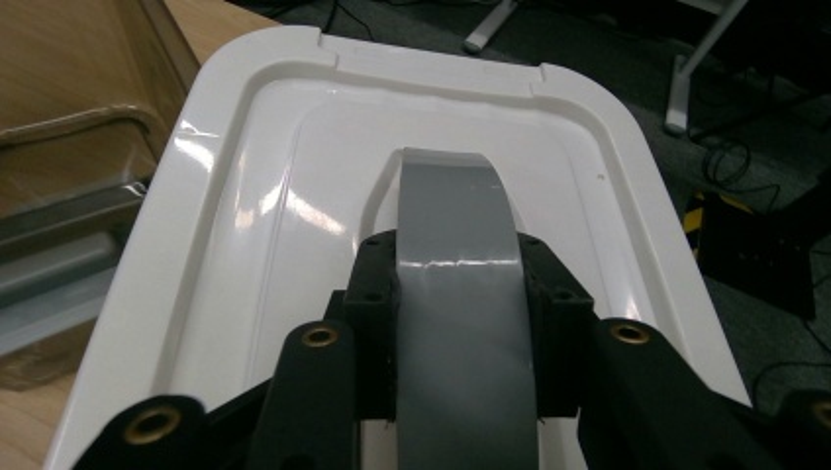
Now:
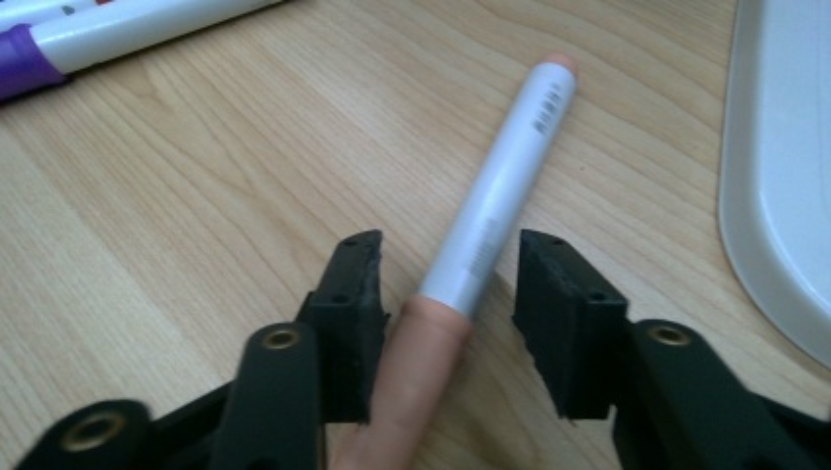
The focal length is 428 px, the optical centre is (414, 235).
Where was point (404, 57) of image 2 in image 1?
out of view
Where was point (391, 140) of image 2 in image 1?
out of view
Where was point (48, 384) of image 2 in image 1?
out of view
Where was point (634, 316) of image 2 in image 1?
on the gripper
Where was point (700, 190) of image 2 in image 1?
out of view
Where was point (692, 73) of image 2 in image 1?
out of view
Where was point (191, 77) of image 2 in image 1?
out of view
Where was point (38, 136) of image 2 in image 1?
out of view
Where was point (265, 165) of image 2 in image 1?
out of view
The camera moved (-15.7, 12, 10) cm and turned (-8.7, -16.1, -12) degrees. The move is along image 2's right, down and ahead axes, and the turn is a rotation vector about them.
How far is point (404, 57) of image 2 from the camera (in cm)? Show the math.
In image 1: out of view, so can't triangulate
Estimated depth ≈ 14.6 cm
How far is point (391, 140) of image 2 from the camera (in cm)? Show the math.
In image 1: out of view, so can't triangulate
Estimated depth ≈ 13.2 cm
